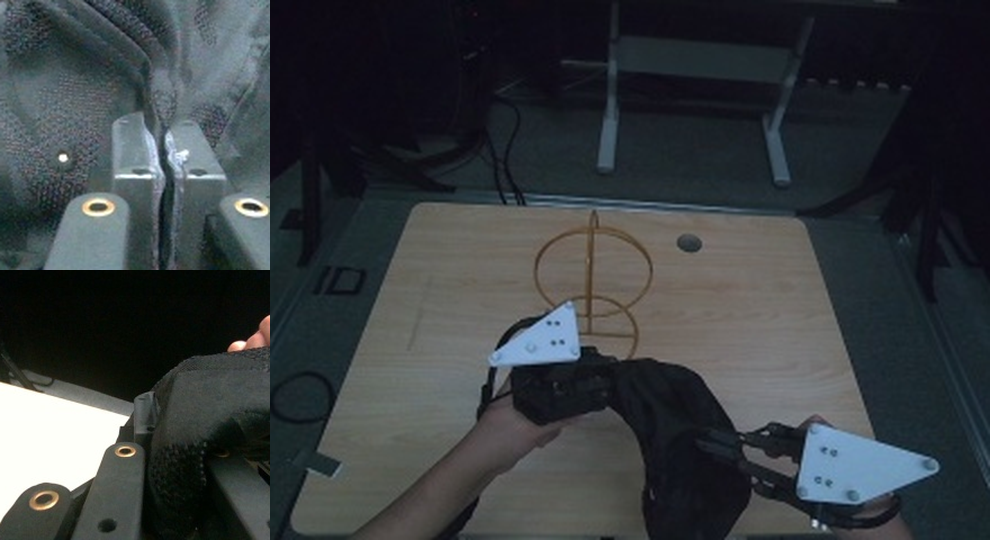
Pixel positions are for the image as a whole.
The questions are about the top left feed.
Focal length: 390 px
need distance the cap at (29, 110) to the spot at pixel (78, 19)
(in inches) approximately 1.3 in
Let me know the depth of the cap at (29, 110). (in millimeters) approximately 123 mm
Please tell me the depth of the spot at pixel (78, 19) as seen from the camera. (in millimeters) approximately 120 mm
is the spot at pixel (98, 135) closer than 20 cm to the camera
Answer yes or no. yes
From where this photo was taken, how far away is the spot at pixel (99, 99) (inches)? approximately 5.0 in
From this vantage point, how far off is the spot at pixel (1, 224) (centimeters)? approximately 11.8 cm
